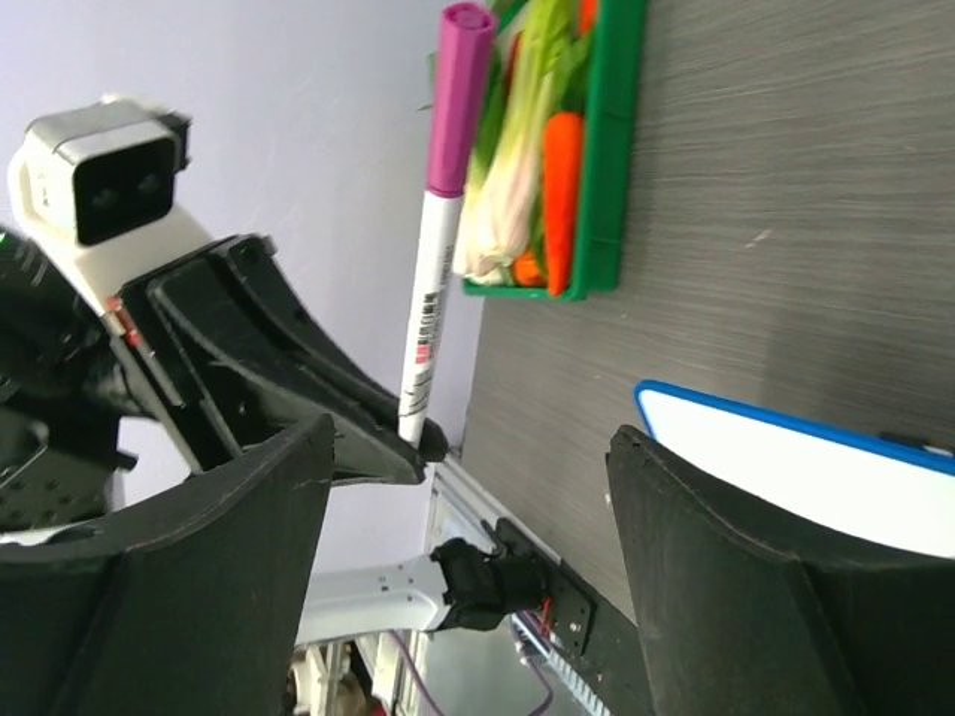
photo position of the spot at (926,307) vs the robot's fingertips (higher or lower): higher
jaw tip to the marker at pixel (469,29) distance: 9.2 centimetres
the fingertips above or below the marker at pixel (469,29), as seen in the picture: below
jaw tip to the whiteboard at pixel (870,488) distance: 21.1 centimetres
